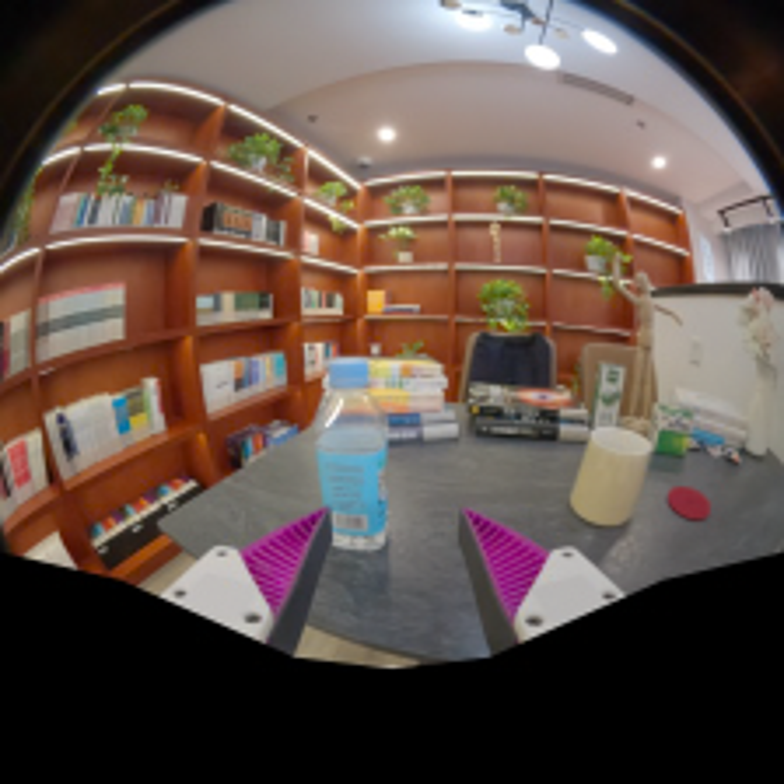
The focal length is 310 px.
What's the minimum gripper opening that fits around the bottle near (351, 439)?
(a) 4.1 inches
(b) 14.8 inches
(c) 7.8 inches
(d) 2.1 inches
d
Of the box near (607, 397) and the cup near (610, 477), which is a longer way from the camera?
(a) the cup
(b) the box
b
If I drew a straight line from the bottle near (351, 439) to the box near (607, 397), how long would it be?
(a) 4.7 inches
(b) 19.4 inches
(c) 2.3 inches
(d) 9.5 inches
b
